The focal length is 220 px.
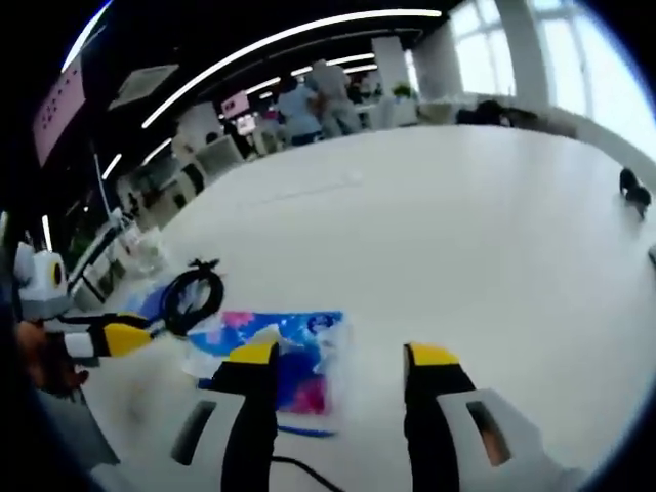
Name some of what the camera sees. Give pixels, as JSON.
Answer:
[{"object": "blue-and-pink packet", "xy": [278, 353]}, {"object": "cable", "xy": [194, 297]}]

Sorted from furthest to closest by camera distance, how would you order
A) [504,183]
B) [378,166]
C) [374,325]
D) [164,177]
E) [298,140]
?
[164,177] > [298,140] > [378,166] > [504,183] > [374,325]

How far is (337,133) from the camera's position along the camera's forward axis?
91.98 inches

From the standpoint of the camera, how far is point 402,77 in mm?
3923

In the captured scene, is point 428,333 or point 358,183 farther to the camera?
point 358,183

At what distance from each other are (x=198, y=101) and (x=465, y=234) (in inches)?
232.12

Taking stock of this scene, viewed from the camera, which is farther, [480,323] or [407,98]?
[407,98]

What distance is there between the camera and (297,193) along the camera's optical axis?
1.483 ft

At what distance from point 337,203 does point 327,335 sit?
25.3cm

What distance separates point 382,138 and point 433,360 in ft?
2.518

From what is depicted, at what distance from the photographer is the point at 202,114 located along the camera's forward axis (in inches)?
129.51

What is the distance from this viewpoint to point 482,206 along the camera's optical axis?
0.267 meters

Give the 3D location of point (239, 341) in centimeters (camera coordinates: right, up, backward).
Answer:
(-9.0, -8.3, -17.1)

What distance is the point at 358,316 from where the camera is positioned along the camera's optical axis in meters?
0.190

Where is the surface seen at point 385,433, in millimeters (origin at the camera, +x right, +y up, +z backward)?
(32, -124, -106)

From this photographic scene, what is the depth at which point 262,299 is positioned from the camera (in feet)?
0.767

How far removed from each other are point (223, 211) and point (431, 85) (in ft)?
17.261

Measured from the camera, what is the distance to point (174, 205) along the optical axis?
142.73 inches
